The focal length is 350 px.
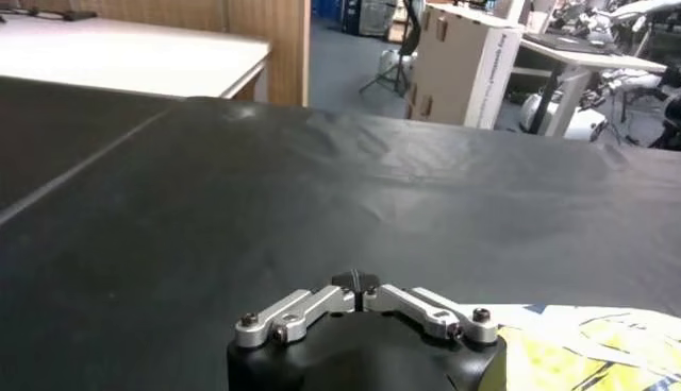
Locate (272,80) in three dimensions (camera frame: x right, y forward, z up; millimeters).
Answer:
(-219, 1114, 373)

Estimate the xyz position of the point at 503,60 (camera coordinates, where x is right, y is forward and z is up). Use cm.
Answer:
(51.1, 109.4, 43.2)

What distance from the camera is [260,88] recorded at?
3.587 feet

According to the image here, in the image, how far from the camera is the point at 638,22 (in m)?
2.268

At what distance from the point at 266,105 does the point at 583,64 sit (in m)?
1.236

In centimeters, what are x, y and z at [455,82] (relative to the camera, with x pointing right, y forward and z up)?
(42.0, 128.1, 42.2)

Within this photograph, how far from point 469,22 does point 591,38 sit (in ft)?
5.891

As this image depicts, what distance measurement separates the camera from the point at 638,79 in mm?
1881

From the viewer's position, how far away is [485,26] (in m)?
1.059

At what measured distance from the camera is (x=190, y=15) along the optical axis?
3.856 feet

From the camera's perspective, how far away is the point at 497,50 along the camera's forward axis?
42.38 inches

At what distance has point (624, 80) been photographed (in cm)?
193.0

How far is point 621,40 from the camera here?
239.3 cm

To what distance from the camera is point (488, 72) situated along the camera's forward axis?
1.115 m
